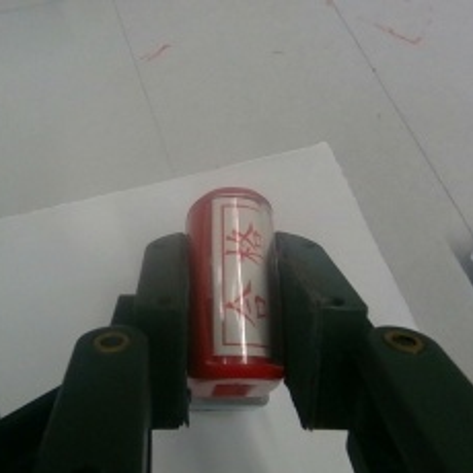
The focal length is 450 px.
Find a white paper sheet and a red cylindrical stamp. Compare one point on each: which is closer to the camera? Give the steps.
White paper sheet: at (25, 274), depth ≈ 14.1 cm
Red cylindrical stamp: at (235, 369), depth ≈ 8.4 cm
Comparison: 8.4 < 14.1
Answer: red cylindrical stamp
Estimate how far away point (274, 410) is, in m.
0.12
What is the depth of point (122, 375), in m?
0.06
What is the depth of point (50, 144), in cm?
16.3
